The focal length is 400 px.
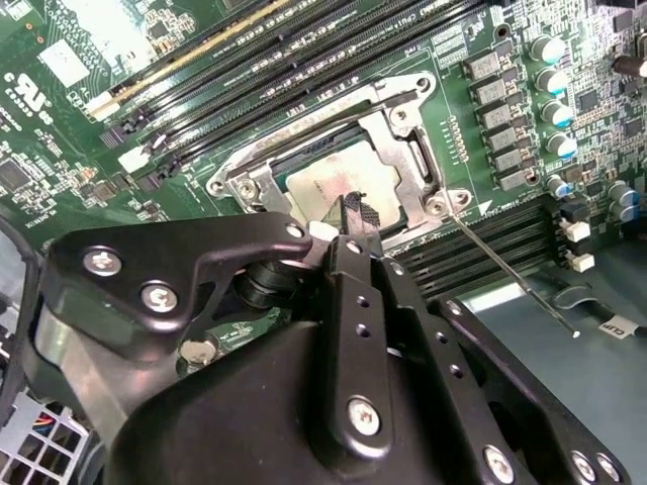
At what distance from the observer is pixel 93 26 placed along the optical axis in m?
0.138

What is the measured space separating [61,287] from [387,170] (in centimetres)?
12.8

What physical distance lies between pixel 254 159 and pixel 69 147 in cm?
7.5

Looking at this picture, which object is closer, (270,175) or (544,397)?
(544,397)

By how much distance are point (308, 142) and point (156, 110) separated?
0.059m

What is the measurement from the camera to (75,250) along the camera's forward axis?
0.070 m

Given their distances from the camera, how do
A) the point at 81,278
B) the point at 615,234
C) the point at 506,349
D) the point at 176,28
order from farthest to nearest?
the point at 615,234, the point at 176,28, the point at 506,349, the point at 81,278

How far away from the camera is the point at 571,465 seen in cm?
7.9

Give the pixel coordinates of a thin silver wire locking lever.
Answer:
[517,278]

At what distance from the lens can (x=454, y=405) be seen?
7.5cm

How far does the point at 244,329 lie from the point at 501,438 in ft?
0.556

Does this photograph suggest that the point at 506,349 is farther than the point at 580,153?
No

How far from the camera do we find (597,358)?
0.170 m

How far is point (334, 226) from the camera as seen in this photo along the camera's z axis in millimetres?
154

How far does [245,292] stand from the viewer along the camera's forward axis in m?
0.112

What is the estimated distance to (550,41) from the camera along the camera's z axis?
140mm

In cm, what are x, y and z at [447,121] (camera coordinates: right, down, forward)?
(5.1, -4.8, 16.2)

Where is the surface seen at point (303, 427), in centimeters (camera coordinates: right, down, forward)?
(-0.3, 3.1, 6.6)
